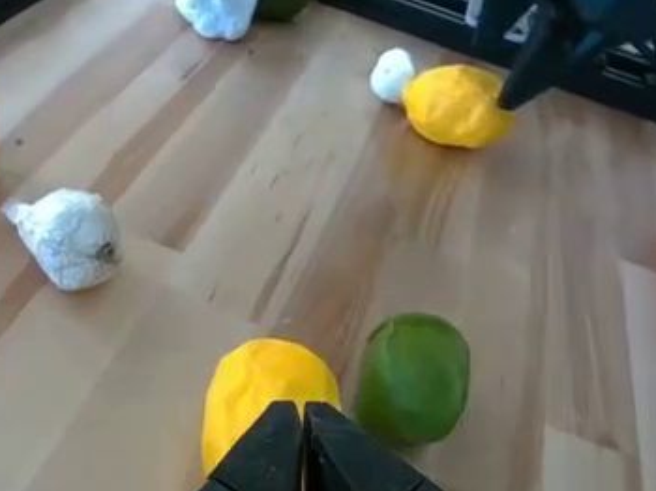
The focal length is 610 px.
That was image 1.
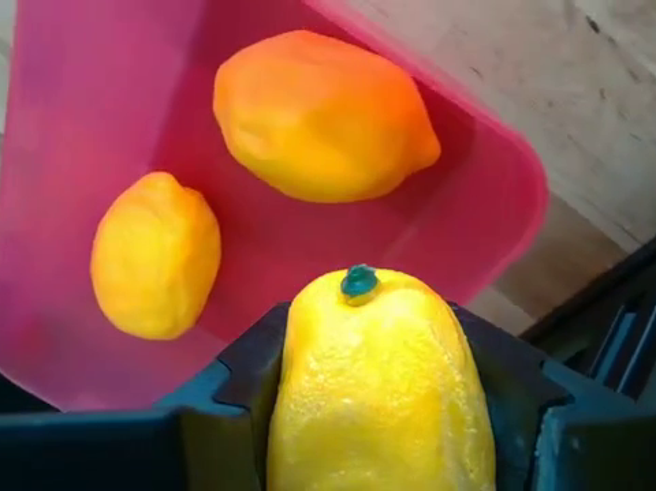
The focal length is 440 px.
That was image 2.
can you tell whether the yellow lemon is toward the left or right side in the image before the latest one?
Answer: right
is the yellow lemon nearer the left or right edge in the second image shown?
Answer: left
